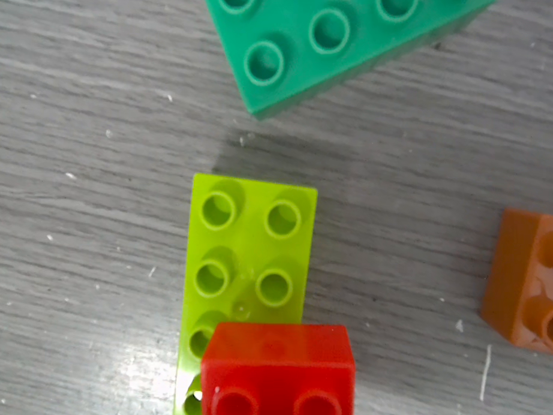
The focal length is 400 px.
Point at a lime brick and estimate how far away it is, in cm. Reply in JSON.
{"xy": [252, 221], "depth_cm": 10.3}
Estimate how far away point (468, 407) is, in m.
0.123
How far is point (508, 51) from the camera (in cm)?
11.0
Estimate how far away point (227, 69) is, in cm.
11.6
